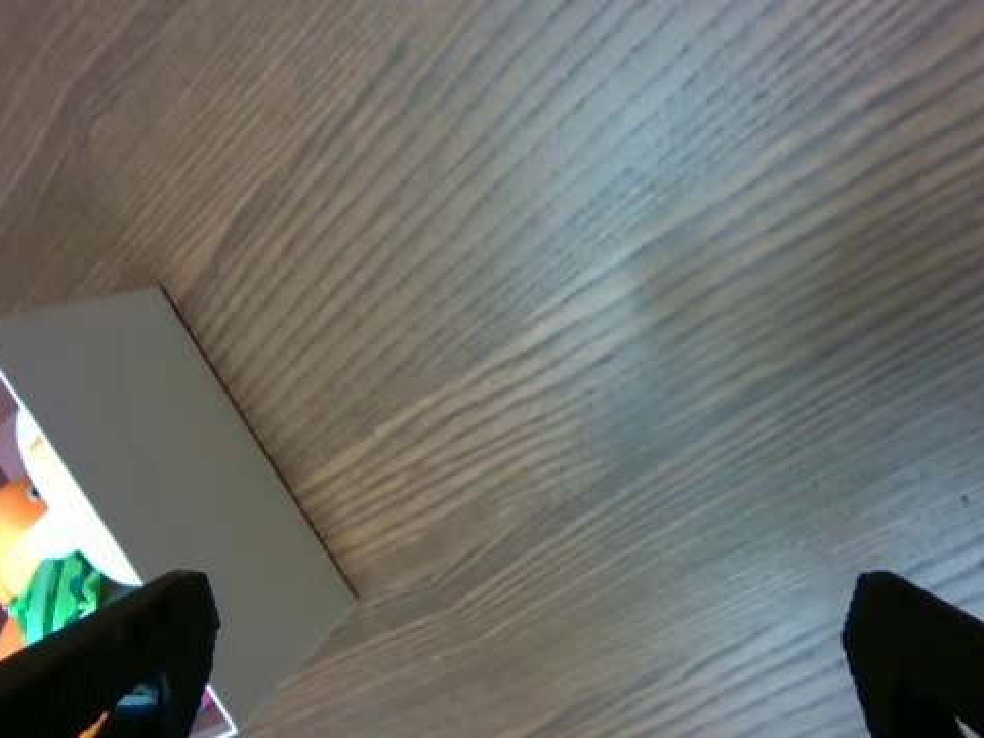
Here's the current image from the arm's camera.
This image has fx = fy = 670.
claw tip to the box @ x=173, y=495 distance: 23.8 centimeters
